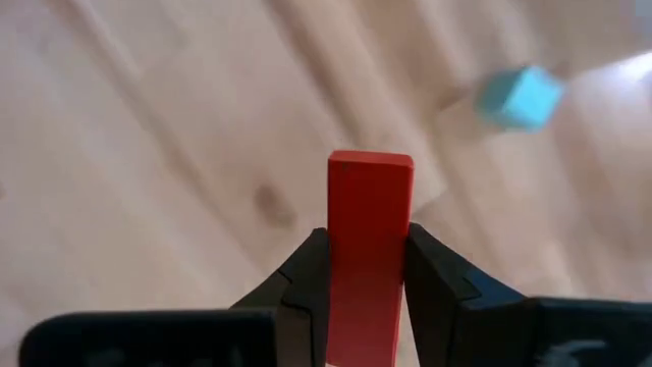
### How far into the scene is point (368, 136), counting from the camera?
8.5 inches.

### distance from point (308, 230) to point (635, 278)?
11.1 inches.

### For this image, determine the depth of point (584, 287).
10.5 inches.

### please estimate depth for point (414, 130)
8.7 inches.

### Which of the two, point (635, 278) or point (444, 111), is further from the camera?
Point (635, 278).

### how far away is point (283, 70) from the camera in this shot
7.9 inches.

